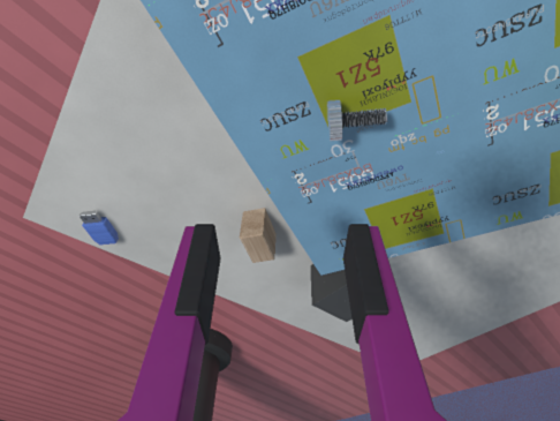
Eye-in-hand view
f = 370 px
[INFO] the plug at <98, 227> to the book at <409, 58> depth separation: 13 centimeters
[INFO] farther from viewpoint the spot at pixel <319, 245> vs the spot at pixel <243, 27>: The spot at pixel <319, 245>
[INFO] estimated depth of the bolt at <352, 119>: 18 centimeters
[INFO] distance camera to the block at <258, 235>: 26 centimeters
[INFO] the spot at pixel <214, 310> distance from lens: 39 centimeters
